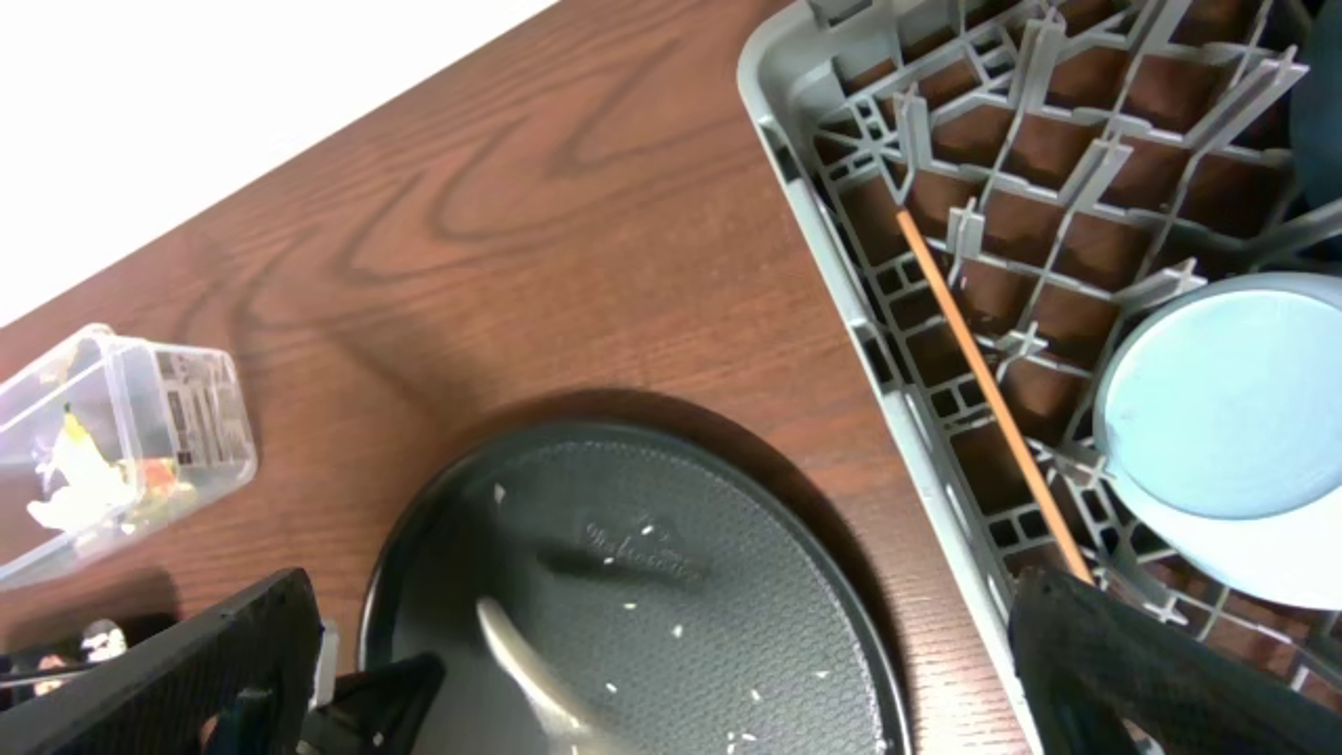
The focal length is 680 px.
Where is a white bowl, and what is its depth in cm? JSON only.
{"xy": [1219, 399], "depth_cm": 22.9}
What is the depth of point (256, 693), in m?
0.08
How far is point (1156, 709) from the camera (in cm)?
6.7
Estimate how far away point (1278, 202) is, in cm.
28.6
